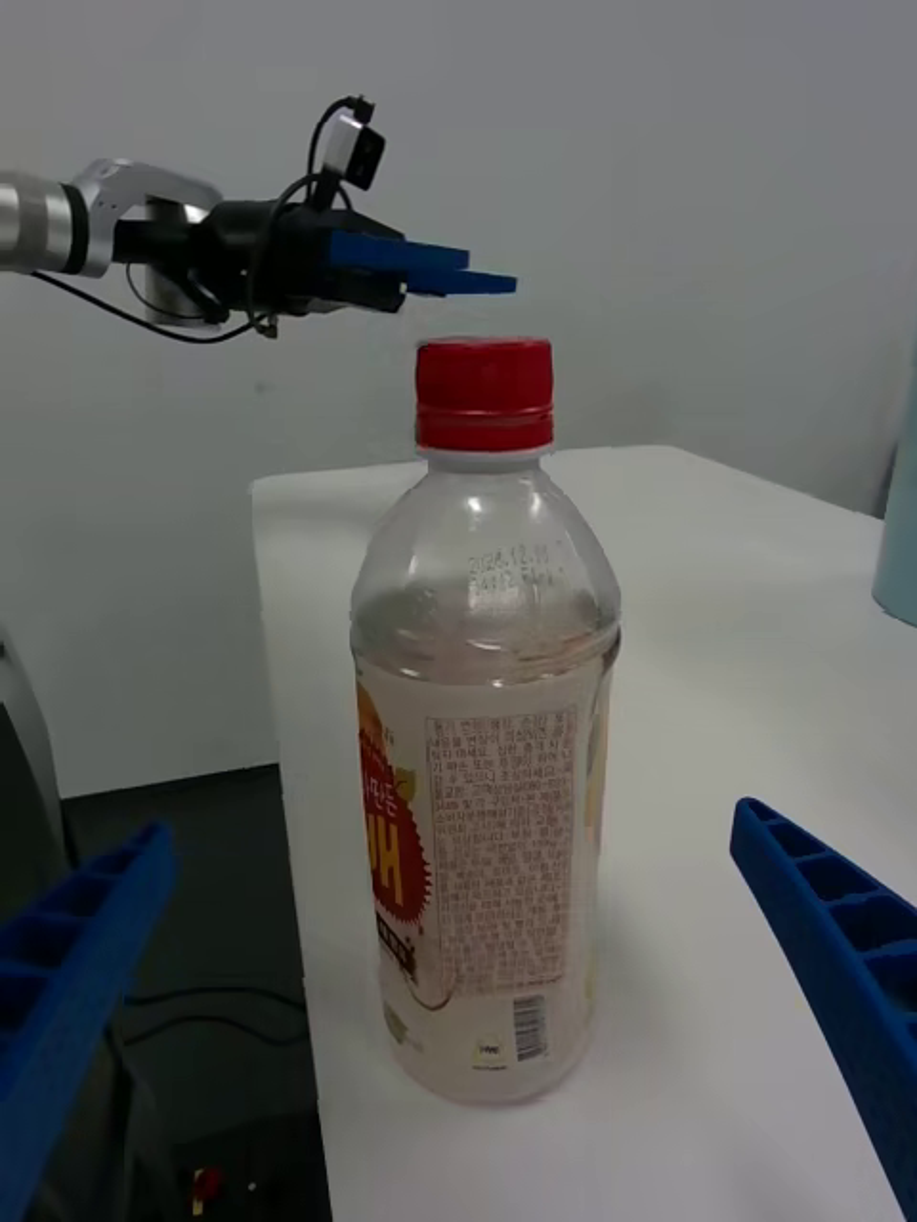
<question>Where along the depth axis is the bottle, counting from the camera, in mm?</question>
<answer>172 mm</answer>
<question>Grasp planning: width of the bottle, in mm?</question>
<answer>63 mm</answer>
